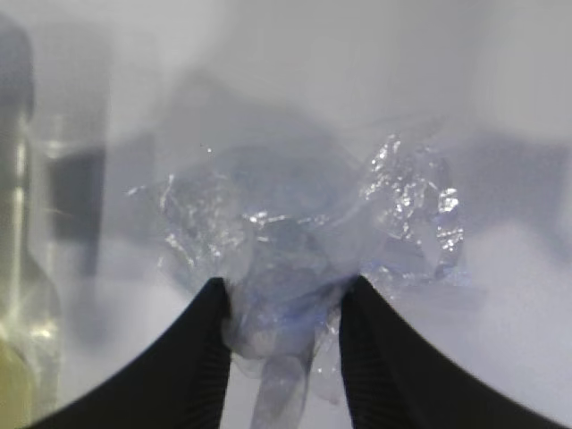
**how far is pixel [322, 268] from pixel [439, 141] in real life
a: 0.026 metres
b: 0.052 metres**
b

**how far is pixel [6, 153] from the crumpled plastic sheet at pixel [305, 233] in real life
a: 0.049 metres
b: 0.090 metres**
b

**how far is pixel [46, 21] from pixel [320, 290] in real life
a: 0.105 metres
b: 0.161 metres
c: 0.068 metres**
a

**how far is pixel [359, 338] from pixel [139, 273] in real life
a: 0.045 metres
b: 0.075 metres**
b

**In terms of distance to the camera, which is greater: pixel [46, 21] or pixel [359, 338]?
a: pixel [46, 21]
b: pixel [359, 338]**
a

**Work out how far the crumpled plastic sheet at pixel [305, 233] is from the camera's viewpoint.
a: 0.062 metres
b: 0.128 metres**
b

